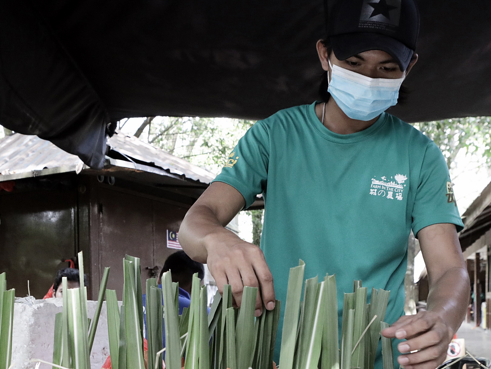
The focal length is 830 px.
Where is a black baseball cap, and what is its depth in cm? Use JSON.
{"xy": [374, 22], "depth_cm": 144.3}
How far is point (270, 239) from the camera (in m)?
1.646
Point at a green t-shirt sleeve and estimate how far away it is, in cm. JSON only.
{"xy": [434, 193], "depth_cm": 158.5}
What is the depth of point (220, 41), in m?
2.151
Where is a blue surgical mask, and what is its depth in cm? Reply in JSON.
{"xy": [362, 93], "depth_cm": 155.8}
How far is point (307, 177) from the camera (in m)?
1.611
